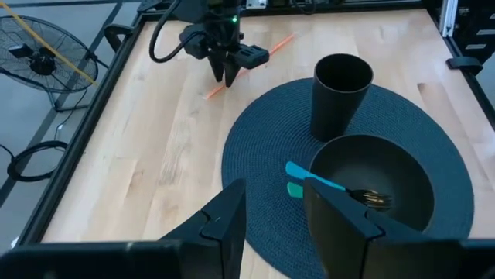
<question>Distance, please: fingertips to the cup. Round it. Reply in plain English.</question>
<answer>The cup is 0.32 m away.</answer>
<question>Sideways move to line up with the teal handle at pixel [295, 170], please. Round it. Reply in plain English.</question>
<answer>It's 0.04 m to the right.</answer>
<question>The green utensil at pixel [295, 189]: lateral and vertical shift needed to align the TCP? Round it. Reply in plain English.</question>
<answer>Just 0.04 m to the right and 0.09 m down.</answer>
<question>If we only count the gripper's forward direction, how far is the teal handle at pixel [295, 170] from the fingertips? Round it. Reply in plain English.</question>
<answer>About 0.18 m.</answer>
<question>Tell me whether the jaws would still fall short of the green utensil at pixel [295, 189] once pushed 0.08 m along their axis. Answer yes or no.</question>
<answer>Yes.</answer>
